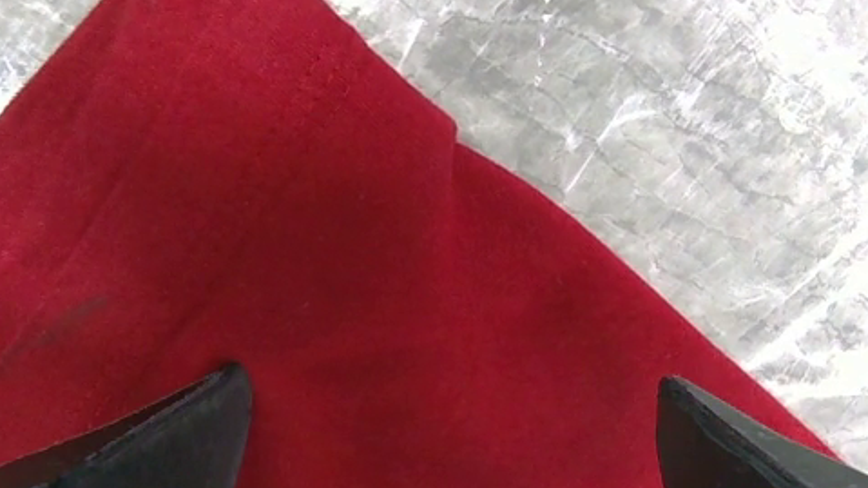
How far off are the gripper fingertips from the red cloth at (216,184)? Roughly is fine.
Around 6 cm.

